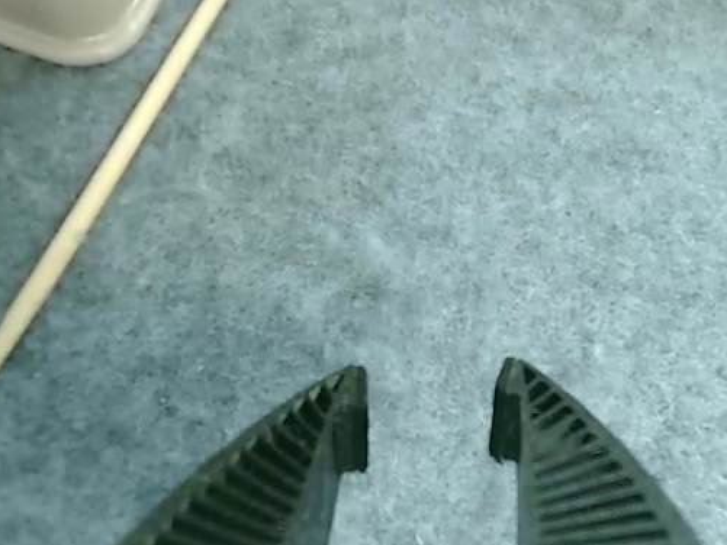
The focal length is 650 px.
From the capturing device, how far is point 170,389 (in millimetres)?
161

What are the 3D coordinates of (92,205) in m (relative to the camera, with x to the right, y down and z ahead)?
(-0.067, -0.017, 0.169)

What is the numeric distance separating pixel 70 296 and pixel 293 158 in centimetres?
6.6

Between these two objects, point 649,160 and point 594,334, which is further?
point 649,160

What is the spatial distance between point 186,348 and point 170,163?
2.00 inches

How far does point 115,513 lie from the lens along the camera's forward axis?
15.1 cm

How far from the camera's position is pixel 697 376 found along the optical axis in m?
0.178

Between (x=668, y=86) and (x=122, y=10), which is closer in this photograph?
(x=122, y=10)

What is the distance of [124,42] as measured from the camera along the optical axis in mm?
187

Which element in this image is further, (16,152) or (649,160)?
(649,160)

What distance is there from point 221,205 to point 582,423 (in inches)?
4.35

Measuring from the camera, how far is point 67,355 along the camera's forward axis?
16.1 centimetres

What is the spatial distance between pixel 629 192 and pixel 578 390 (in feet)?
0.215

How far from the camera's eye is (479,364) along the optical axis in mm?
172

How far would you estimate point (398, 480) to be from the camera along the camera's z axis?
160 mm

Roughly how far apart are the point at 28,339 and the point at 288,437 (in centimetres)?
8.6

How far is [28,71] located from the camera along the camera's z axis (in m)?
0.183

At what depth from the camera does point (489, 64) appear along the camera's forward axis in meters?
0.204

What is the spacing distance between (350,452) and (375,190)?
0.086 m

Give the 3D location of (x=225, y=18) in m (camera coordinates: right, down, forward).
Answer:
(-0.041, -0.076, 0.197)

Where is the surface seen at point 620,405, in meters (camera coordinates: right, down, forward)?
(0.069, 0.036, 0.173)
